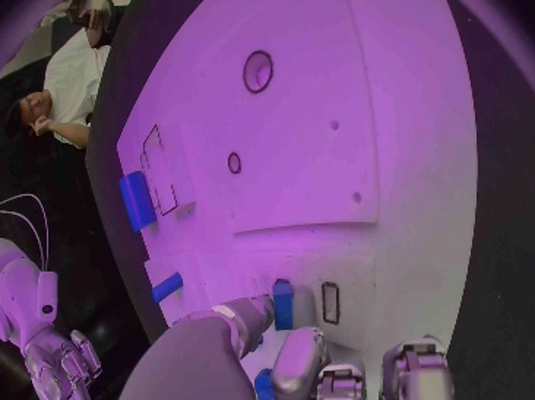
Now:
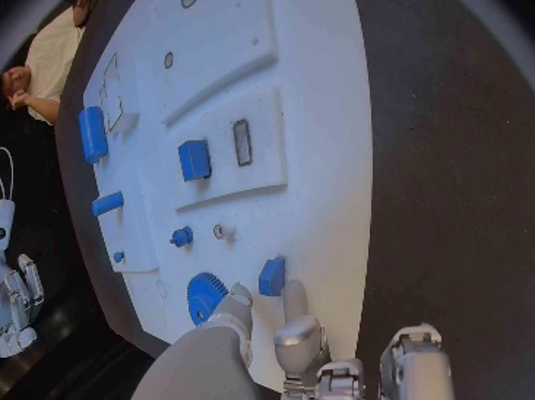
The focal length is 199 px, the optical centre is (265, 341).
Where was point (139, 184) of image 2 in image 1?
[200, 272]
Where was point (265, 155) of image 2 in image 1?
[353, 323]
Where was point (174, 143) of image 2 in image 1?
[247, 263]
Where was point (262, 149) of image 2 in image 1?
[350, 318]
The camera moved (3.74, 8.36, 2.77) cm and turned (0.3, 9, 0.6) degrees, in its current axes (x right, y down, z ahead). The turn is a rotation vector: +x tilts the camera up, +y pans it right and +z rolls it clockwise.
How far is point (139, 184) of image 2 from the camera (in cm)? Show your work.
Same point in image 1: (200, 272)
Lens distortion: too large to triangulate
Estimated depth: about 17.5 cm
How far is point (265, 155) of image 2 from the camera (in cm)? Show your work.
Same point in image 1: (353, 323)
Lens distortion: too large to triangulate
Estimated depth: about 10.3 cm
